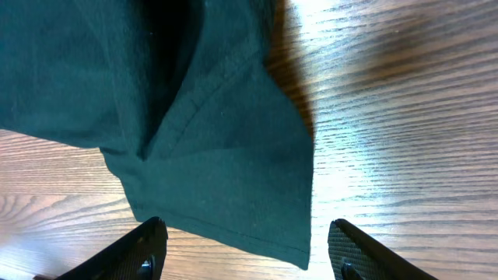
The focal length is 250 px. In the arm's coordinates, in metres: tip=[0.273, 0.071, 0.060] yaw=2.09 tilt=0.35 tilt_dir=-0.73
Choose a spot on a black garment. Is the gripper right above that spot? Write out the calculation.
Black garment: pixel (168, 85)
Where the gripper would land: (283, 145)
Offset right in the picture ≈ -0.071 m
Offset up in the picture ≈ 0.028 m
Picture right, in the arm's axes = (cos(yaw), sin(yaw)) = (cos(2.09), sin(2.09)) = (-0.496, 0.868)
Picture up, in the arm's axes = (-sin(yaw), cos(yaw)) = (-0.868, -0.496)
Move = offset right * picture right + offset up * picture up = -0.071 * (-0.496, 0.868) + 0.028 * (-0.868, -0.496) = (0.011, -0.076) m
New position = tip + move = (0.273, 0.071) + (0.011, -0.076) = (0.284, -0.005) m
Distance to move = sqrt(0.011^2 + (-0.076)^2) = 0.077 m
Lined up (within 0.02 m)? 0.077 >= 0.02, so no
